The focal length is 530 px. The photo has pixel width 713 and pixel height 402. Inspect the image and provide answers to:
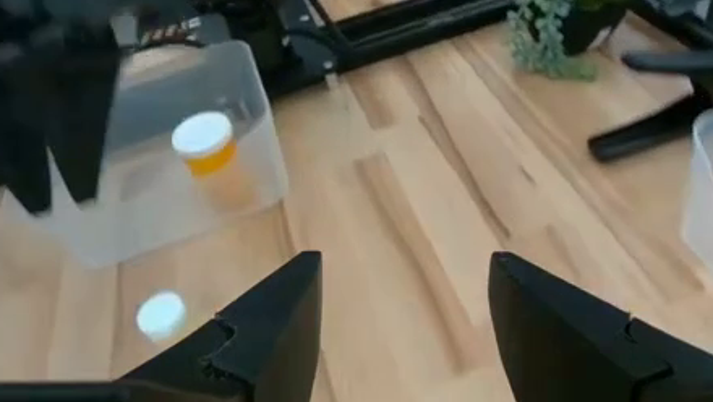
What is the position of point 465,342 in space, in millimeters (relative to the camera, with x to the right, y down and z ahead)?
(66, 85, 320)

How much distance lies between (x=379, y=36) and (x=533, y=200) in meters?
0.257

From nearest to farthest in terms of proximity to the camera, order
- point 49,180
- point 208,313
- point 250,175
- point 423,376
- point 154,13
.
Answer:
1. point 154,13
2. point 49,180
3. point 423,376
4. point 208,313
5. point 250,175

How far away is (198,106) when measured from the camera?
19.18 inches

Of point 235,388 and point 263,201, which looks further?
point 263,201

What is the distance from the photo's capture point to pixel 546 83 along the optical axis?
1.532ft

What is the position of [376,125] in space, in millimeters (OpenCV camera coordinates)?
(18, -68, 470)

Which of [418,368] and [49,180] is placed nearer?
[49,180]

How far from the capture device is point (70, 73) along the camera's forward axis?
0.242 meters

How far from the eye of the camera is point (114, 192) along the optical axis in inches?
18.66

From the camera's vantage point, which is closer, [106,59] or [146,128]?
[106,59]

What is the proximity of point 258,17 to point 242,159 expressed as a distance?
163mm

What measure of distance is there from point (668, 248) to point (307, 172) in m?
0.272

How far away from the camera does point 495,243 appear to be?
14.26 inches

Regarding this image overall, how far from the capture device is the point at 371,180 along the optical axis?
16.74 inches

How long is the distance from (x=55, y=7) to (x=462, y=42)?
39.9 centimetres

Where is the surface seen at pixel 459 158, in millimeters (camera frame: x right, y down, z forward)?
(83, -35, 424)

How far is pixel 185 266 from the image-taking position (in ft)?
1.315

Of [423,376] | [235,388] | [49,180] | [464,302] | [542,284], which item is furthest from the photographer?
[464,302]

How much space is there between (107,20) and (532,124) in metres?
0.326

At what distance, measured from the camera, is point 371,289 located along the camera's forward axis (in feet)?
1.170

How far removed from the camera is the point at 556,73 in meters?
0.470

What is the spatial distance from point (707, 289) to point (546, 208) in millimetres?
108
